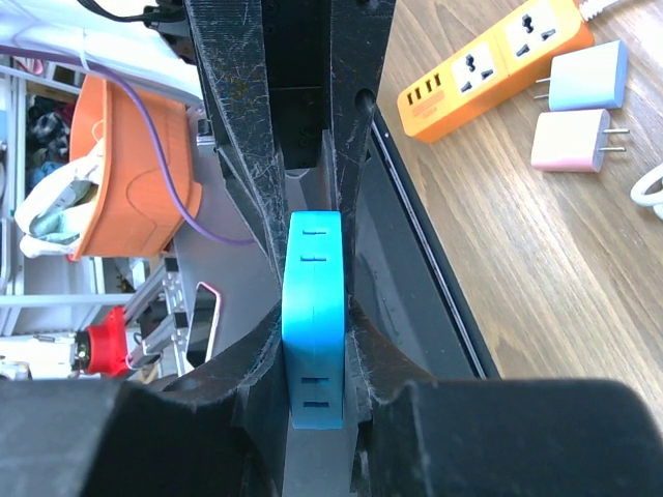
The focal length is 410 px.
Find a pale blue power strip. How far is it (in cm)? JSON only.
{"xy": [314, 282], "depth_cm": 11.7}
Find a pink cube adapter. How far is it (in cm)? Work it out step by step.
Position in the image: (570, 139)
Opposite edges: (580, 111), (580, 171)
Apparent span = 171 - 111 = 60 px
True span ~ 4.1 cm
Depth = focal length * true span / apparent span = 410 * 4.1 / 60 = 28.0 cm
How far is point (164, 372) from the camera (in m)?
0.938
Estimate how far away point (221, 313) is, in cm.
66.5
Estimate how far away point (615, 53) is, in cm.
27.2
